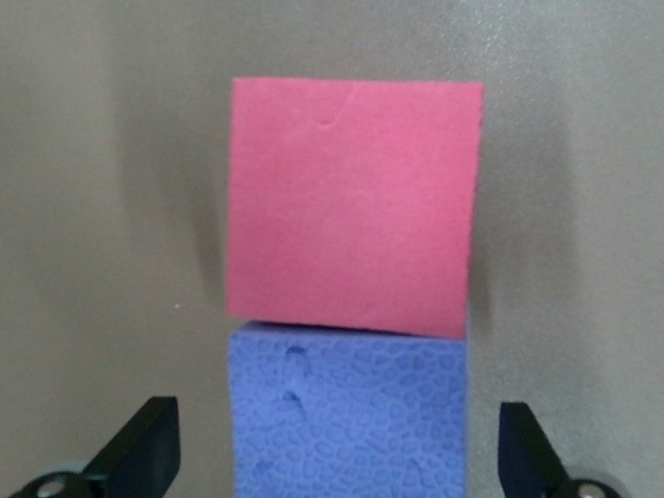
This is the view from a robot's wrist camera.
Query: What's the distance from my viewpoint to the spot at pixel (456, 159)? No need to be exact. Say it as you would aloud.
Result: twelve centimetres
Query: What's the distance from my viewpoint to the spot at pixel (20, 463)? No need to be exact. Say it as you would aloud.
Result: twenty-four centimetres
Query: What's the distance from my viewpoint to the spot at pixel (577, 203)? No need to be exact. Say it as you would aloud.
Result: seventeen centimetres
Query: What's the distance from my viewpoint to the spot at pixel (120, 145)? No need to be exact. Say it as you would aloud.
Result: twenty-one centimetres
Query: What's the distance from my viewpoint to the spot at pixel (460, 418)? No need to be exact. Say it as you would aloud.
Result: thirteen centimetres
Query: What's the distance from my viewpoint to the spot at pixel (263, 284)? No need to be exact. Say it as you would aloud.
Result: fourteen centimetres
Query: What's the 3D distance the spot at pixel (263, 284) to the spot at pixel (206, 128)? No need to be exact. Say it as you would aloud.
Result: eight centimetres
